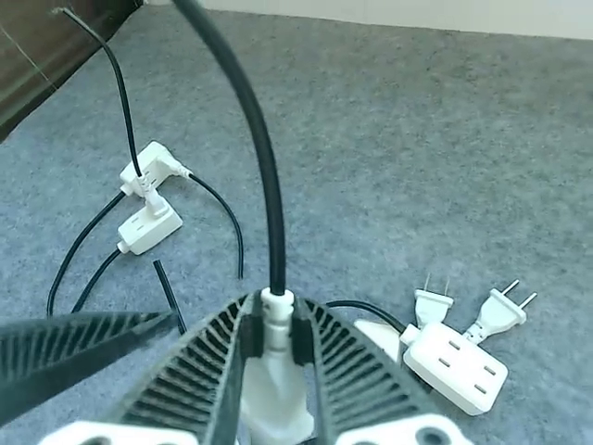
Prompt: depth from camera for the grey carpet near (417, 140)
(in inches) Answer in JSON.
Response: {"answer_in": 14.0}

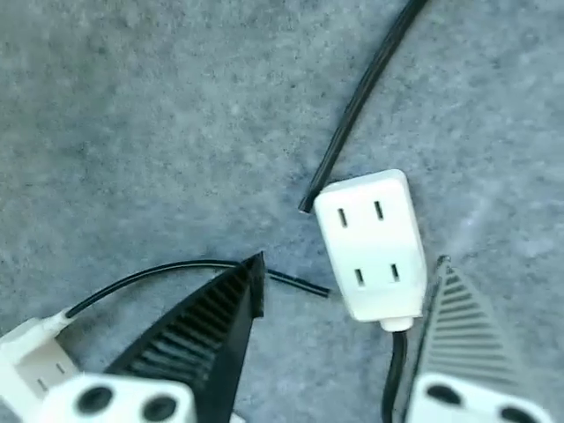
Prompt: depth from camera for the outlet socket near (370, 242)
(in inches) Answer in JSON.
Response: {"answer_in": 5.3}

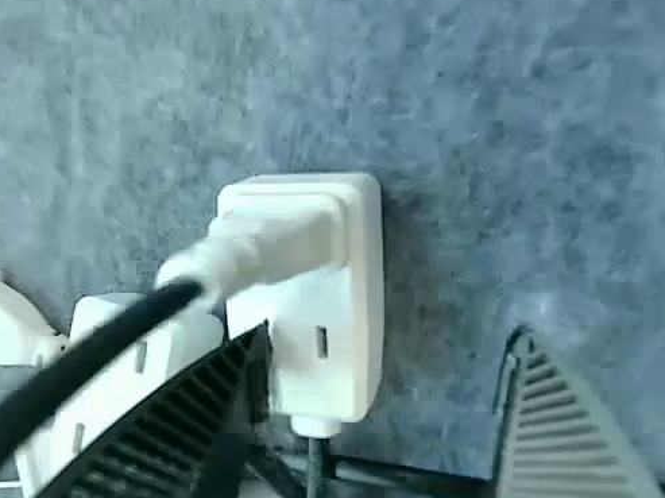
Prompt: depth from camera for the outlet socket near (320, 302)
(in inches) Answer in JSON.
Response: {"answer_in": 4.6}

